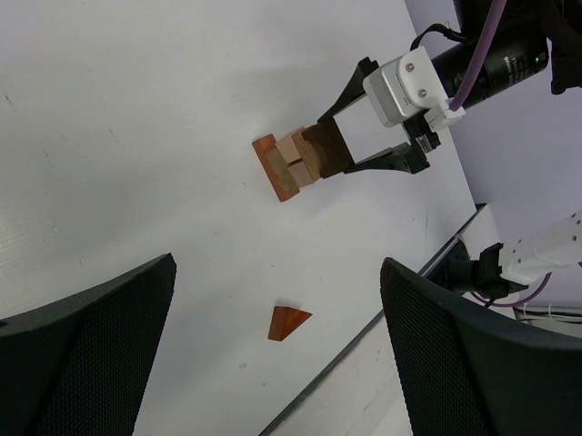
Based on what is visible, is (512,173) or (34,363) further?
(512,173)

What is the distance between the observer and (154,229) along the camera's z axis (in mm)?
379

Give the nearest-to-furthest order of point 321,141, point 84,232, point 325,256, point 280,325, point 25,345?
point 25,345
point 84,232
point 321,141
point 280,325
point 325,256

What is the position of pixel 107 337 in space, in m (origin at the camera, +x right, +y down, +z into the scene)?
(-0.050, 0.032, 0.096)

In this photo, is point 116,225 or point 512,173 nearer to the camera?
point 116,225

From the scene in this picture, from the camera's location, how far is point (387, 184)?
2.144 ft

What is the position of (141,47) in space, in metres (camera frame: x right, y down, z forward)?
(-0.167, -0.195, 0.398)

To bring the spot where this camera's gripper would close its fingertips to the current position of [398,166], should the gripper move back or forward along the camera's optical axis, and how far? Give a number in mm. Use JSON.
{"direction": "forward", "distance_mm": 196}

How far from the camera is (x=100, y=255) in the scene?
0.343 m

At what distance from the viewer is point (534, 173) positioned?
2.619ft

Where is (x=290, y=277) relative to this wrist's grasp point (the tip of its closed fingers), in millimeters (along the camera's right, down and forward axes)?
(7, 60, 334)

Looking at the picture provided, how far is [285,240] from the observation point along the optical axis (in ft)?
1.602

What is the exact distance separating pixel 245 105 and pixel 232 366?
1.086 ft

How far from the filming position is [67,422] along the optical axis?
81 mm

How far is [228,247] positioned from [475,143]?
705 millimetres

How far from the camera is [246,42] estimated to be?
0.494m

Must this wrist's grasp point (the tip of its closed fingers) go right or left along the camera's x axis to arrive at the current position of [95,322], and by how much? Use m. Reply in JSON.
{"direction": "left", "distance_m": 0.044}

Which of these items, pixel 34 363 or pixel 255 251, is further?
pixel 255 251

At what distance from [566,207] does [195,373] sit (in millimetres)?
847

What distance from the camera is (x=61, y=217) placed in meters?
0.327

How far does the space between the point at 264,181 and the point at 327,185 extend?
0.120 metres

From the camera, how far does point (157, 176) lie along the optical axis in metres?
0.389

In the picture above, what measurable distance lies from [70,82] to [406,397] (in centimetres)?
39.5

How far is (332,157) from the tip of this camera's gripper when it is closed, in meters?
0.269

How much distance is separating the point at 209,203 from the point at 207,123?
9.9cm

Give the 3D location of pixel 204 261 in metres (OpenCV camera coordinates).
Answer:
(-0.098, 0.047, 0.409)

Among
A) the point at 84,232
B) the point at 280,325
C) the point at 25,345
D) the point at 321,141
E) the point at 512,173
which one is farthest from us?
the point at 512,173
